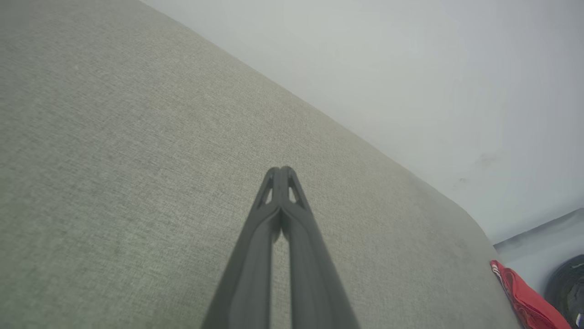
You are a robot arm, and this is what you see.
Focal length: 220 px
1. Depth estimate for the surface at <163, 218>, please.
164 millimeters from the camera.
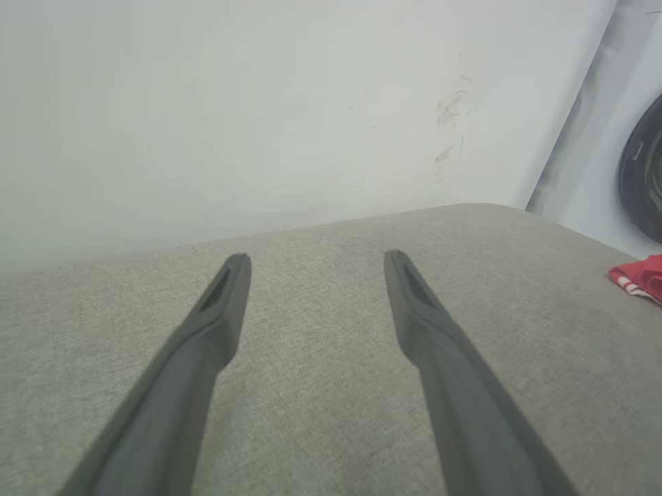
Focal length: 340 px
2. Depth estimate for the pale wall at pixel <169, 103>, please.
370 millimeters from the camera.
